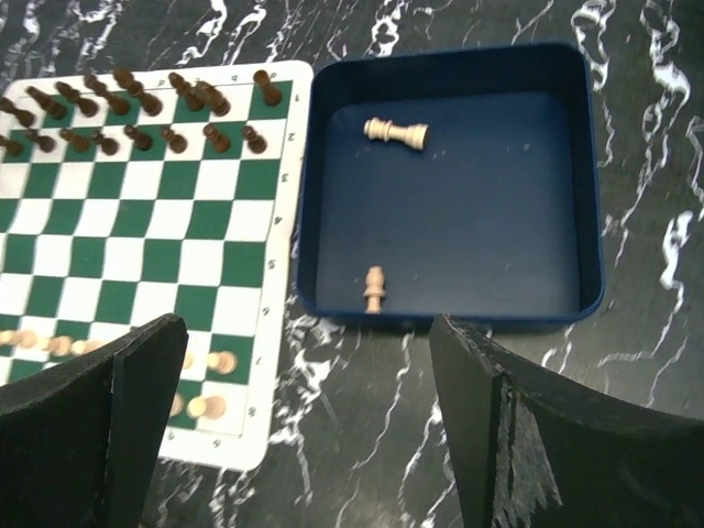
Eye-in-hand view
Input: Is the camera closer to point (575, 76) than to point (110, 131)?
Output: Yes.
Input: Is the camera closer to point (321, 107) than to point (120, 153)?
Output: Yes.
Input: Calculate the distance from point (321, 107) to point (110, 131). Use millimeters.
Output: Approximately 215 millimeters.
